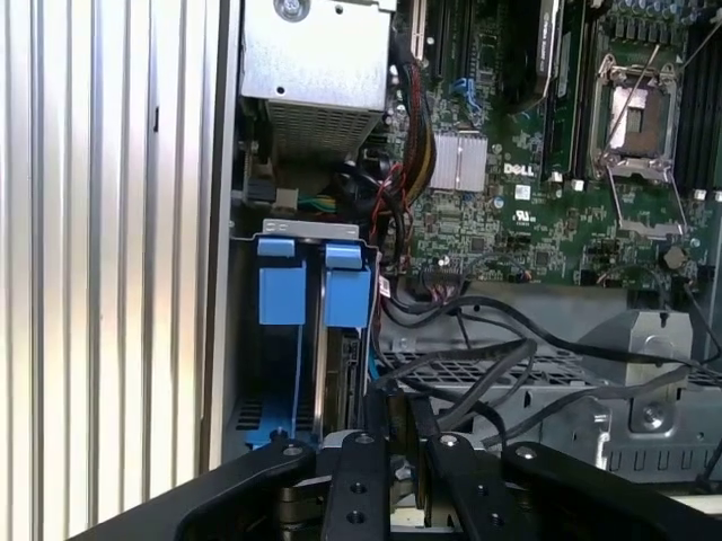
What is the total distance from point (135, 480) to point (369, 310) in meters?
0.270

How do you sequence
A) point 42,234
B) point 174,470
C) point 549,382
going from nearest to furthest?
point 549,382 → point 42,234 → point 174,470

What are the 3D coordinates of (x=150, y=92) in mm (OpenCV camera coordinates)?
(-159, -139, 336)

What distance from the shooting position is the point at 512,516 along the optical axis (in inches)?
3.10

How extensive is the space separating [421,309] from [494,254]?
7.3 cm

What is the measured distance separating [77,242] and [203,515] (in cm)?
31.7

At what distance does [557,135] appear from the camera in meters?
0.349

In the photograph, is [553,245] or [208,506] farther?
[553,245]

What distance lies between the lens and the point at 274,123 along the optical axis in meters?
0.227

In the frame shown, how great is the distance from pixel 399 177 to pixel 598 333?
191mm

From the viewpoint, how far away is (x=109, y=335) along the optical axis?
1.123ft

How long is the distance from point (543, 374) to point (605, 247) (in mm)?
139

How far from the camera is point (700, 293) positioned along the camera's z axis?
396 mm

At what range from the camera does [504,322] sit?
382mm

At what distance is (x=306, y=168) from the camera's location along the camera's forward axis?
33.4cm

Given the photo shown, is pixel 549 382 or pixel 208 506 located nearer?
pixel 208 506

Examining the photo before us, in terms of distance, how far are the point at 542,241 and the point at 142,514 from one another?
0.355 m

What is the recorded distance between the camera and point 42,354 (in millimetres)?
334

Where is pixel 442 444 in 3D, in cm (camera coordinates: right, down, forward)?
(2.0, 4.2, 11.0)

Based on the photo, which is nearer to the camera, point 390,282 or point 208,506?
point 208,506

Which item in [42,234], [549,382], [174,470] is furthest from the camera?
[174,470]

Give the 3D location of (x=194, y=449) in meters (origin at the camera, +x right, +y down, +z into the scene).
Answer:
(-0.134, 0.140, 0.358)

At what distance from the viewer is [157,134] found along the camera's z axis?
34.0 centimetres
